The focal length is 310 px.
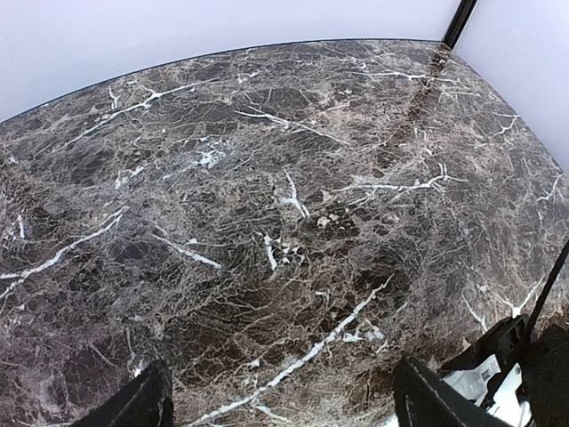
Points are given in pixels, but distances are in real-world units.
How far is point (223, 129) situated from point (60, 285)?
28.2cm

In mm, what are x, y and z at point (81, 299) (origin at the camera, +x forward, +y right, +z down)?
(265, -204, 88)

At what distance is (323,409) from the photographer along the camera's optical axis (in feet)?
0.79

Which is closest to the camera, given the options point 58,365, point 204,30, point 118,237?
point 58,365

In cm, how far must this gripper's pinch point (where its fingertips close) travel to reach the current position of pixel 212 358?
19.2

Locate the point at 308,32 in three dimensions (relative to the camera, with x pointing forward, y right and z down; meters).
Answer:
(0.552, 0.066, -0.377)

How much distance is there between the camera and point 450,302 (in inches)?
11.93

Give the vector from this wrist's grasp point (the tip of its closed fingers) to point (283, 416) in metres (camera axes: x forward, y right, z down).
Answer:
(0.142, 0.003, 0.128)

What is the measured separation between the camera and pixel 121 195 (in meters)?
0.33

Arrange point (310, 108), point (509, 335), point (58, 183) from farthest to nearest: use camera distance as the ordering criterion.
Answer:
point (310, 108) > point (58, 183) > point (509, 335)

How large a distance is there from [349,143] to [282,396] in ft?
1.06

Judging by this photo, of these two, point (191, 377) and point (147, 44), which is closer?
point (191, 377)

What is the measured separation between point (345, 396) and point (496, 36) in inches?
35.01

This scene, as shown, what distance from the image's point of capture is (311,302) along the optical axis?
0.29 meters

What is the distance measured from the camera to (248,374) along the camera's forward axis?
0.827ft

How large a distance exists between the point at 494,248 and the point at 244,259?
0.34 metres

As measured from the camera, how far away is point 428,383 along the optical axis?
0.07m

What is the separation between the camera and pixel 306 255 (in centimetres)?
31.8

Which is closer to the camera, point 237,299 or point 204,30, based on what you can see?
point 237,299

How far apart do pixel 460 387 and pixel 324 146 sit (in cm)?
33.5

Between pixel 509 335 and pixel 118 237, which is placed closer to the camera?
pixel 509 335

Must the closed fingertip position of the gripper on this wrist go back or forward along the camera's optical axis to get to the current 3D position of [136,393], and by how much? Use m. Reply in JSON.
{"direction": "back", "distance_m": 0.025}

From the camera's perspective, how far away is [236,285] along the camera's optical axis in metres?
0.29

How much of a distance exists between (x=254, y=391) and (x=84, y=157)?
357 millimetres

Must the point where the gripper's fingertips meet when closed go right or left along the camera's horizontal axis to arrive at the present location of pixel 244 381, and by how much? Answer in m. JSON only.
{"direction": "left", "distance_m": 0.032}

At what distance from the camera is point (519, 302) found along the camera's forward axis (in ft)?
1.01

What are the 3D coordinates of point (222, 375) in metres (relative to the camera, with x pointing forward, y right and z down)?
(0.249, -0.049, 0.146)
